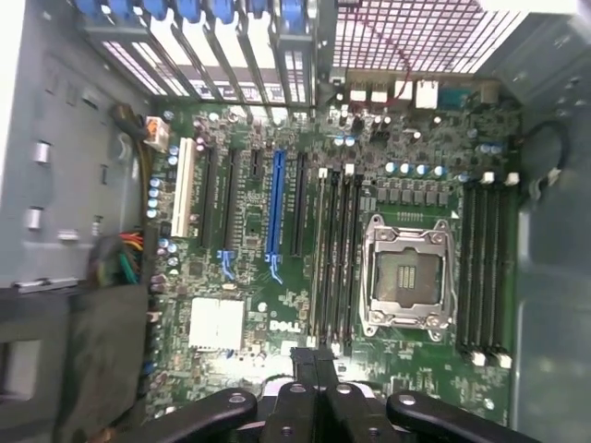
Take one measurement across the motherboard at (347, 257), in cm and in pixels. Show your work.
Physical size ≈ 30.4 cm
Edges: (157, 253), (513, 261)
Apparent size = √((513 - 157)² + (261 - 253)²) = 356 px
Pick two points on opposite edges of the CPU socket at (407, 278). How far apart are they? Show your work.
Physical size ≈ 8.3 cm
Edges: (405, 327), (411, 228)
Apparent size = √((411 - 405)² + (327 - 228)²) = 99 px
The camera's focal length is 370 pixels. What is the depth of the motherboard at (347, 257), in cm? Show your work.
Depth = focal length · physical size / apparent size = 370 · 30.4 / 356 = 31.6 cm
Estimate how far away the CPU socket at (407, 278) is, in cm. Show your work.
Depth = focal length · physical size / apparent size = 370 · 8.3 / 99 = 31.0 cm
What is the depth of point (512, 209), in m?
0.307
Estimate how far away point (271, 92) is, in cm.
30.1
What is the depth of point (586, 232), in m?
0.230
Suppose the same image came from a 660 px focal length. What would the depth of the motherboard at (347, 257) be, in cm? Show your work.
Depth = focal length · physical size / apparent size = 660 · 30.4 / 356 = 56.4 cm
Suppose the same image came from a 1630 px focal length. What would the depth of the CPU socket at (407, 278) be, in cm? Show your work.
Depth = focal length · physical size / apparent size = 1630 · 8.3 / 99 = 136.7 cm
